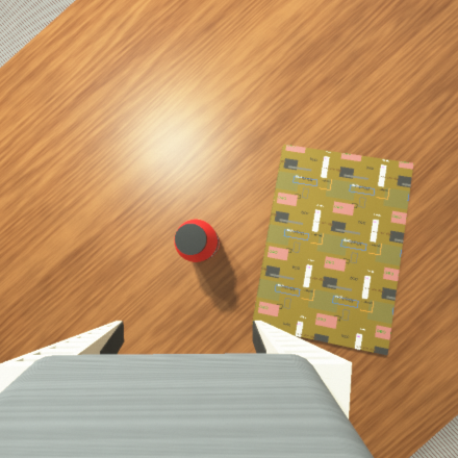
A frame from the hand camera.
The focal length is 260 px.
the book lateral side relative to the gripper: Right
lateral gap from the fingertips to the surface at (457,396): 32 cm to the right
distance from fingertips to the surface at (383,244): 30 cm
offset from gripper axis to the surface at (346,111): 20 cm to the right / 19 cm up
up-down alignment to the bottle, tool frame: 3 cm up
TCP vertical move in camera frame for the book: Up
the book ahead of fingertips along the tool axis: 20 cm
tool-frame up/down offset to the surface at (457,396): 17 cm down
